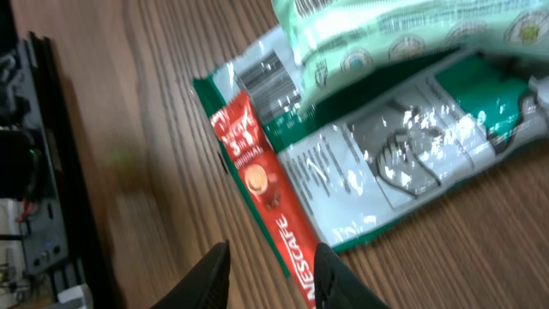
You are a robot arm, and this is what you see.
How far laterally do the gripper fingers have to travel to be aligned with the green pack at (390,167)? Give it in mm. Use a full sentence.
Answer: The off-center distance of the green pack at (390,167) from the gripper centerline is 57 mm right.
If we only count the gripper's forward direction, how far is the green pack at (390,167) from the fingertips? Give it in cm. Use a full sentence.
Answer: Counting only the direction the gripper points, the green pack at (390,167) is ahead of the jaw tips by 4.8 cm.
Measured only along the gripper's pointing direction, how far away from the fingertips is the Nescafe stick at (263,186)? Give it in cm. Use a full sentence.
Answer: The gripper's remaining advance to be level with the Nescafe stick at (263,186) is 6.3 cm.
